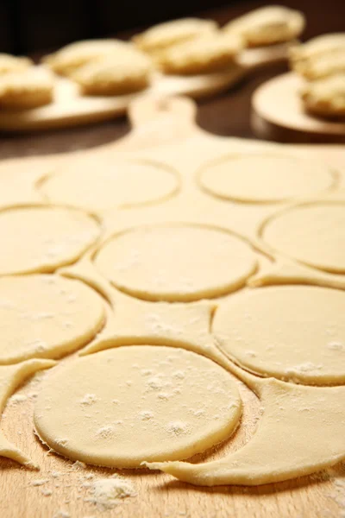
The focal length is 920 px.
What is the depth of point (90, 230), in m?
0.485
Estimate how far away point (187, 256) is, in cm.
45.8
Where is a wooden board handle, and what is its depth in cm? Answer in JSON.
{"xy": [161, 110], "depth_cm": 65.8}
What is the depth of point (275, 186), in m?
0.526
